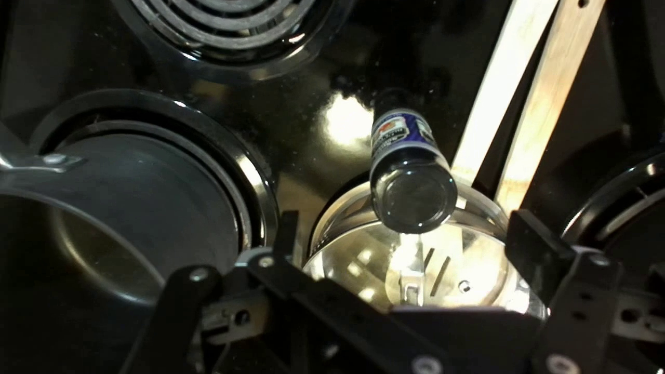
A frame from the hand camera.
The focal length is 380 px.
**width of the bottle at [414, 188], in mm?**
39 millimeters

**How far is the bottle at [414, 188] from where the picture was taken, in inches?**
7.5 inches

